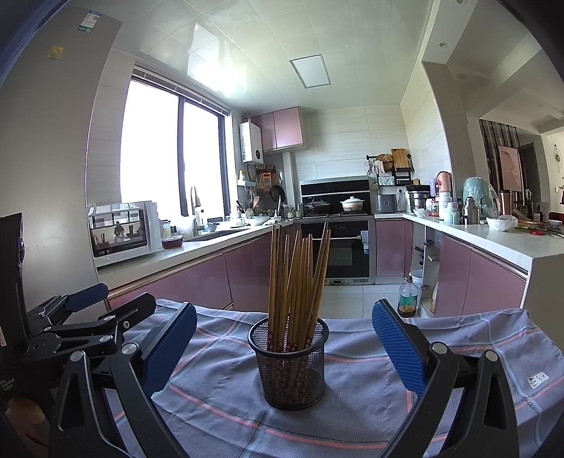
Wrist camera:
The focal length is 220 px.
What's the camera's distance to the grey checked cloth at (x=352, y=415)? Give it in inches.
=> Around 7.0 in.
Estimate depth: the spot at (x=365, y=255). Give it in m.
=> That's 2.280 m.
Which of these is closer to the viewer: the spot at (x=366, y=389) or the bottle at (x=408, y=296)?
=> The closer one is the spot at (x=366, y=389).
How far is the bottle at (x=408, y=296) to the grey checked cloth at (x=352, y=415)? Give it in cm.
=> About 163.2 cm apart.
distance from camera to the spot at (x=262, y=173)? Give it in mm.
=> Depth: 2842 mm.
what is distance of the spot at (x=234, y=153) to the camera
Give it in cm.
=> The depth is 236.5 cm.
